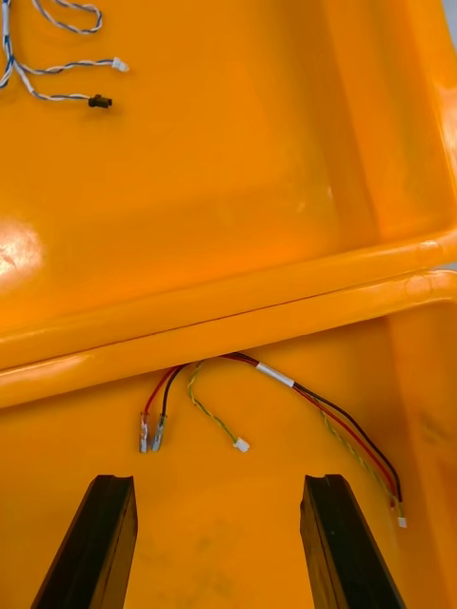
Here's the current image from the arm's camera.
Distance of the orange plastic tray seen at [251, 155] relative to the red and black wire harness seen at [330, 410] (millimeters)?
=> approx. 161 millimetres
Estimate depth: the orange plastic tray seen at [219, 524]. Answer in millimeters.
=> approx. 222 millimetres
